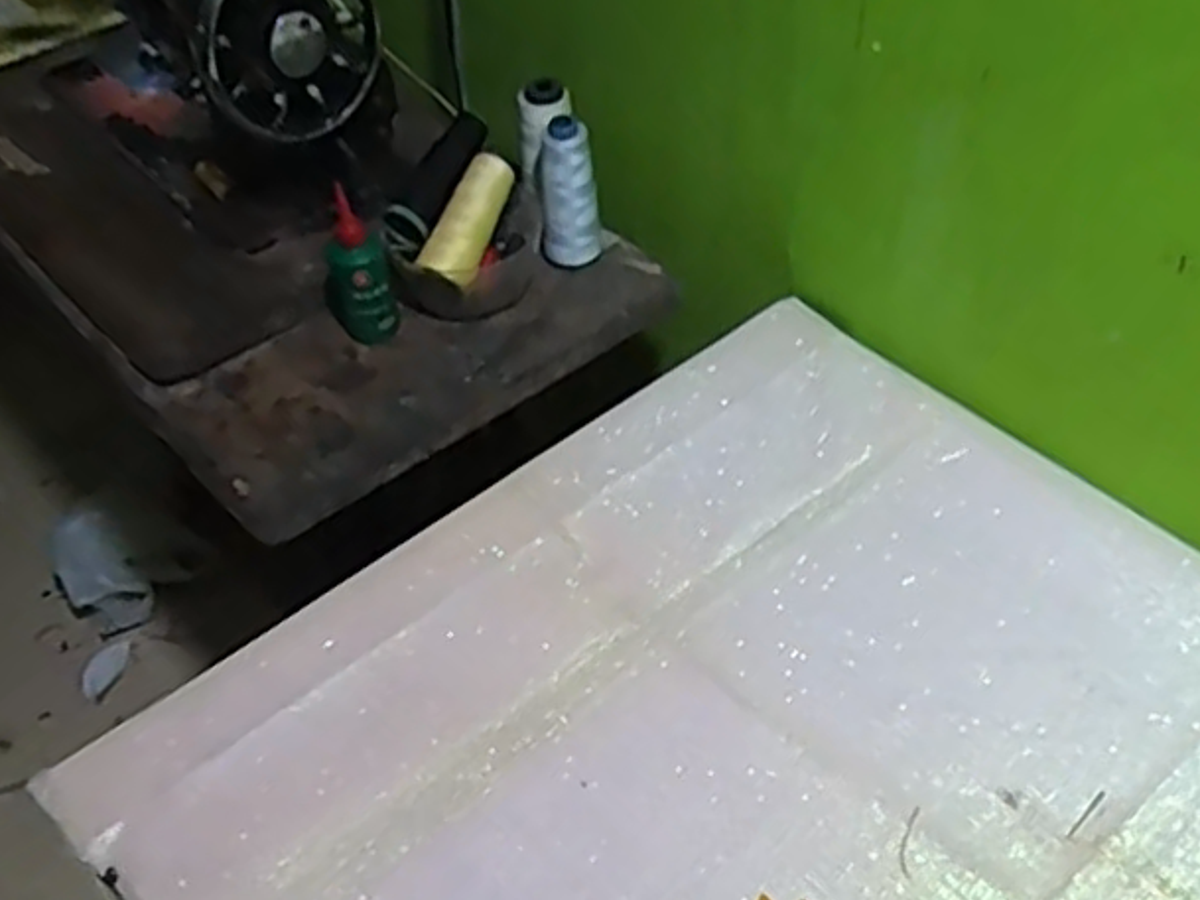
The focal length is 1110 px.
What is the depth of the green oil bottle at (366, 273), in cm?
82.2
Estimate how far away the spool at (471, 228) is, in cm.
82.8
